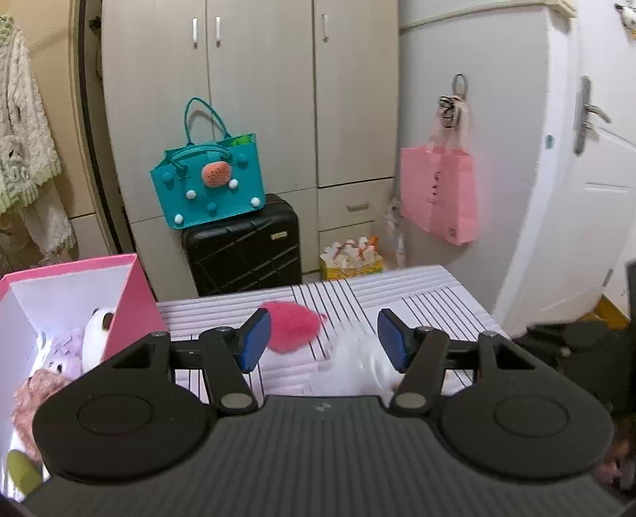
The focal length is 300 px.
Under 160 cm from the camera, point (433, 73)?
yes
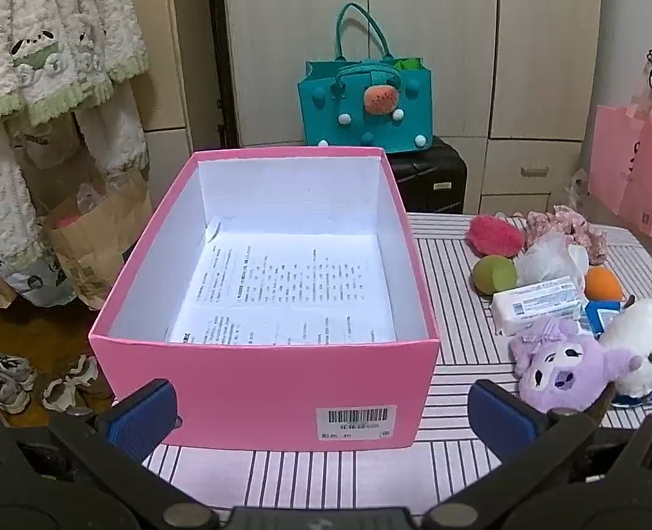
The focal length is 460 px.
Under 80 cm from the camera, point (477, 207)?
no
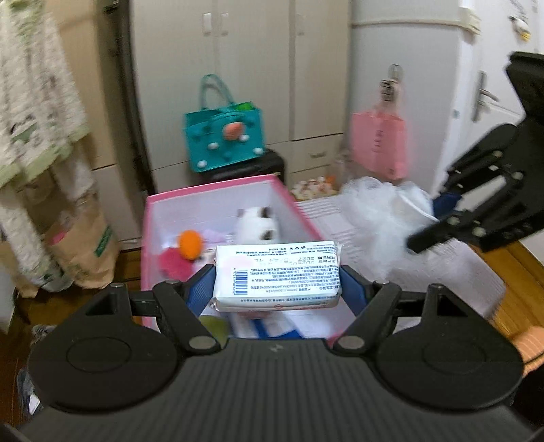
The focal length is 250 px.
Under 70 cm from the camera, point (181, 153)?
no
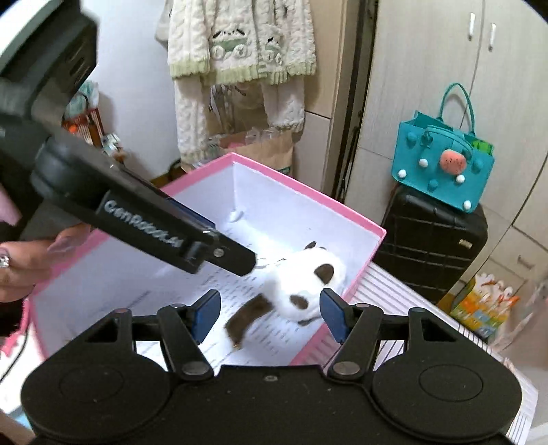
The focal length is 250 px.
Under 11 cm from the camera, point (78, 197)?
yes
